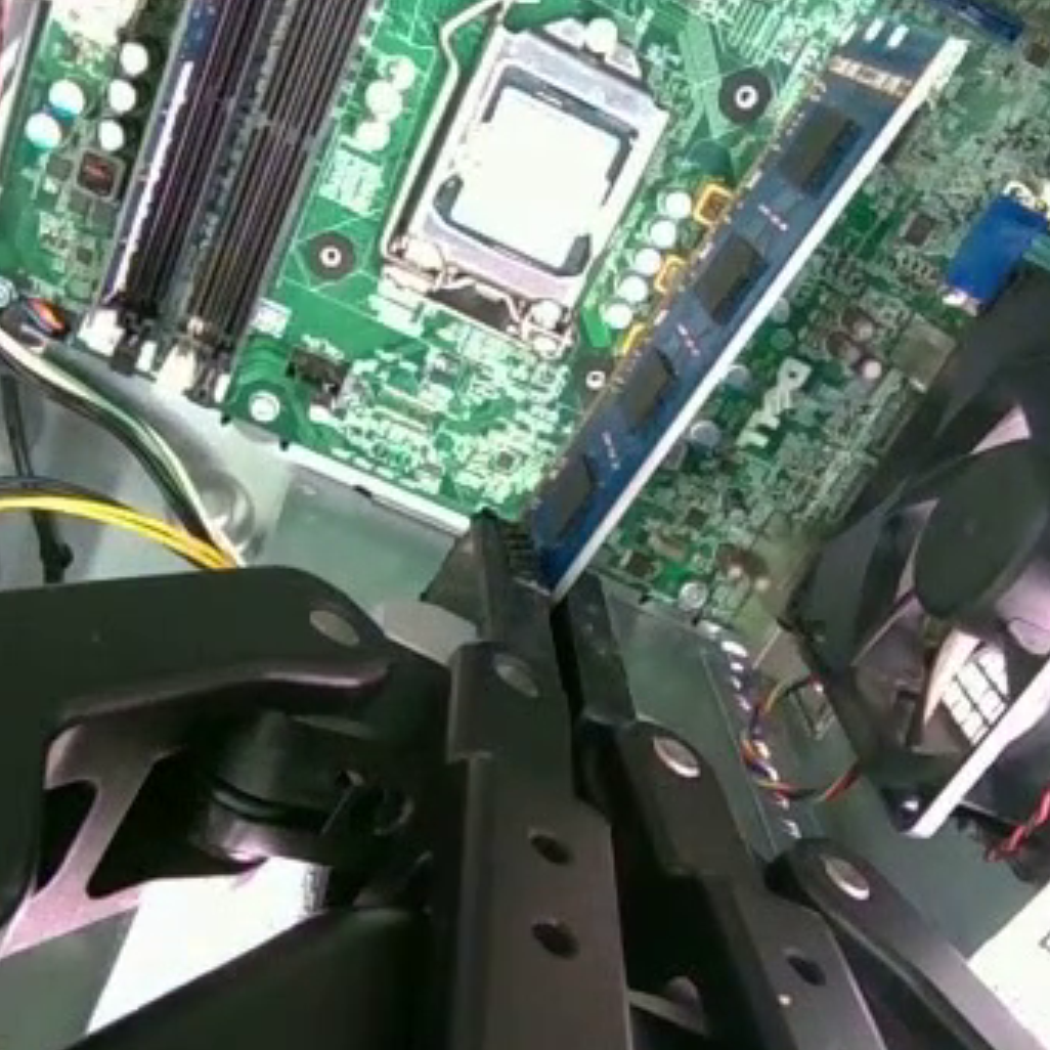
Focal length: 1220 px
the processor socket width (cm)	4.8
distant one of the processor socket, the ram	processor socket
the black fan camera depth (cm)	22.1
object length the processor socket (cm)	6.8
